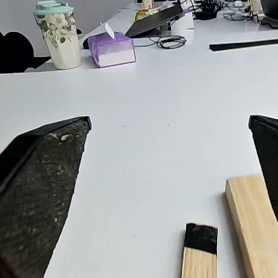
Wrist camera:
Operator: Width of the patterned cup near column 58, row 33 please. Answer in a sentence.
Robot: It's about 0.072 m across.
Operator: distance camera the patterned cup near column 58, row 33
Tell me briefly.
Robot: Maybe 0.509 m.
